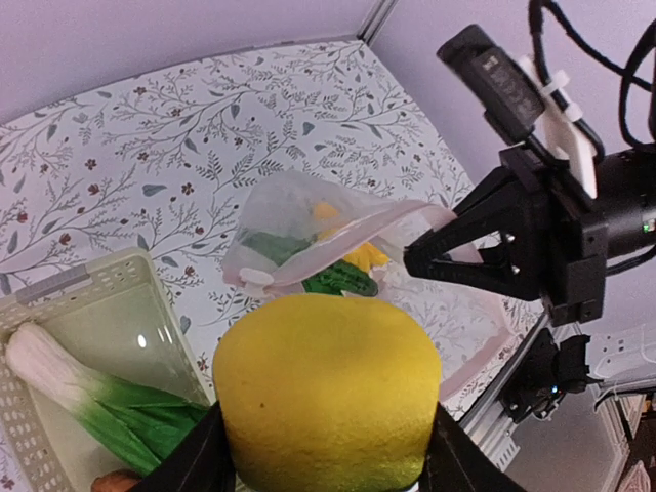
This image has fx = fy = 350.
Operator: To line the tool tip up with the yellow-green fruit, do you move up or down in the image? Answer in a sentence.
Robot: In the camera picture, the vertical way to aim at the yellow-green fruit is up.
Operator: Can you tell how far the yellow-green fruit is from the camera? Answer in a sentence.
Robot: Relative to the camera, the yellow-green fruit sits at a depth of 7.3 centimetres.
